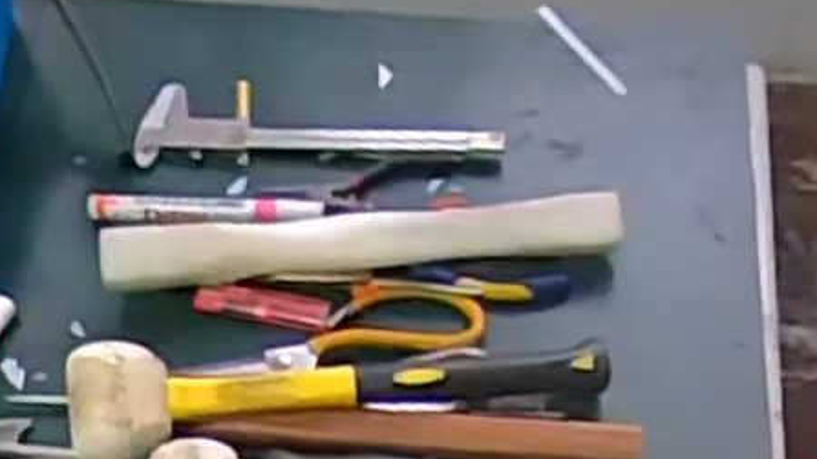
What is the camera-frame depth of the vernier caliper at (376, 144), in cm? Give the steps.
Opposite edges: (132, 140), (503, 135)
Real size across the line of sight ≈ 23.6 cm
Apparent size = √((503 - 132)² + (140 - 135)²) = 371 px
Focal length ≈ 1350 px
Distance = focal length × real size / apparent size = 1350 × 23.6 / 371 = 85.9 cm
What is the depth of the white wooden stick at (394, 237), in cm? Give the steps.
Opposite edges: (99, 264), (623, 224)
Real size across the line of sight ≈ 30.4 cm
Apparent size = √((623 - 99)² + (264 - 224)²) = 526 px
Distance = focal length × real size / apparent size = 1350 × 30.4 / 526 = 78.0 cm
